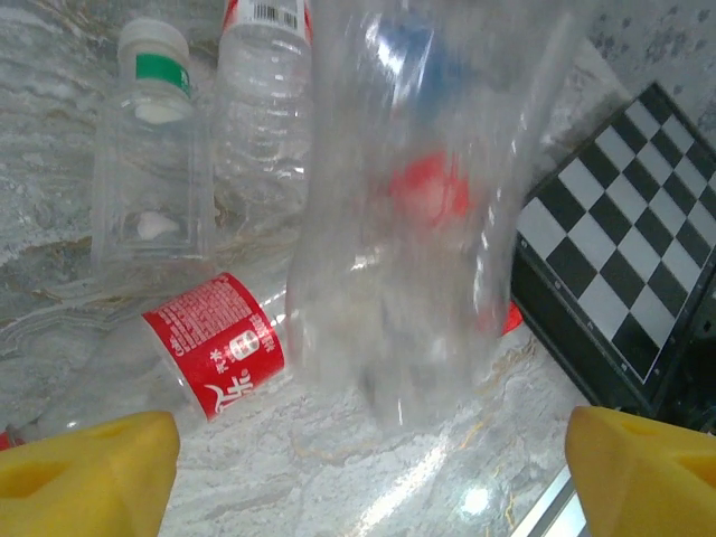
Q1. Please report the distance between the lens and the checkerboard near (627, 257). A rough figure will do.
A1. From the lens, the checkerboard near (627, 257) is about 371 millimetres away.

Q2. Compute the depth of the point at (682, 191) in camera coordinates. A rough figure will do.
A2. The point at (682, 191) appears at a camera distance of 444 millimetres.

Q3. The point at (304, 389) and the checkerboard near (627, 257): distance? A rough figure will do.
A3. Measured in 3D, the distance from the point at (304, 389) to the checkerboard near (627, 257) is 292 millimetres.

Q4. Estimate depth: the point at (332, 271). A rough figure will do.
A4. In this image, the depth of the point at (332, 271) is roughly 301 millimetres.

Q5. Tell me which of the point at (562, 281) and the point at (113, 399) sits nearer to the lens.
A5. In the depth comparison of the point at (562, 281) and the point at (113, 399), the closer one is the point at (113, 399).

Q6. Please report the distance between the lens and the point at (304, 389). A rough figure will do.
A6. Along the camera's viewing axis, the point at (304, 389) is 269 millimetres out.

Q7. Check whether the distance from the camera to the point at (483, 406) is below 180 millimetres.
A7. No.

